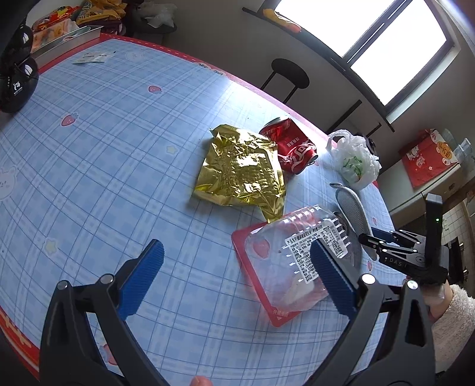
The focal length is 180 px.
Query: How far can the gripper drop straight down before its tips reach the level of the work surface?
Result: 6.5cm
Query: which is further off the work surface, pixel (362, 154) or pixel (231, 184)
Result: pixel (362, 154)
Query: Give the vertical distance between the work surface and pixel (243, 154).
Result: 2.9cm
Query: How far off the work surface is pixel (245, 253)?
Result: 0.0cm
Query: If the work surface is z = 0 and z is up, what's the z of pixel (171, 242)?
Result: 0.0cm
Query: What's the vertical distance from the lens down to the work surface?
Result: 18.1cm
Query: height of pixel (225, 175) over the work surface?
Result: 2.1cm
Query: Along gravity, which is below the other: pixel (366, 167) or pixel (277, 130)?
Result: pixel (277, 130)
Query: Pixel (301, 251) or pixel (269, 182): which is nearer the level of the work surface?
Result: pixel (269, 182)
